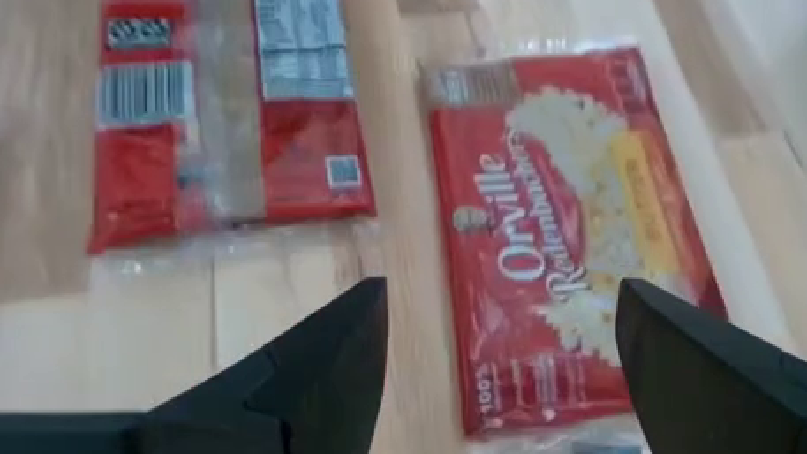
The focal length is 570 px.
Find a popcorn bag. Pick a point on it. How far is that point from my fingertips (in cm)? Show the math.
Where the fingertips would meet: at (508, 303), depth ≈ 10.9 cm
Popcorn bag: at (226, 113), depth ≈ 23.6 cm
Ahead = object depth − fingertip depth = 23.6 − 10.9 = 12.7 cm
Right of the fingertips ≈ -10.5 cm
Down from the fingertips ≈ -5.7 cm
Total distance = √(ahead² + right² + down²) = √(12.7² + (-10.5)² + (-5.7)²) = 17.4 cm
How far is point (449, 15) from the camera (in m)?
0.276
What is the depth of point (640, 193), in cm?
22.7
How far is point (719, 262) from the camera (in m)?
0.237
